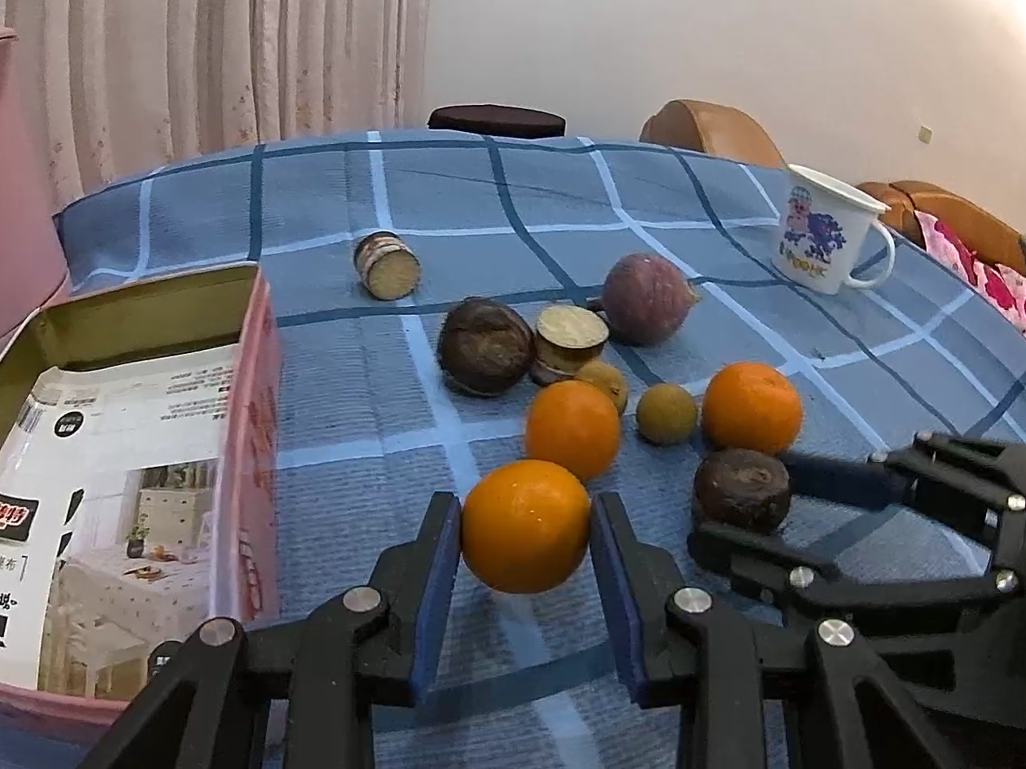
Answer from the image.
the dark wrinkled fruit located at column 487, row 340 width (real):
42 millimetres
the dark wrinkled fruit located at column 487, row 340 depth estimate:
209 millimetres
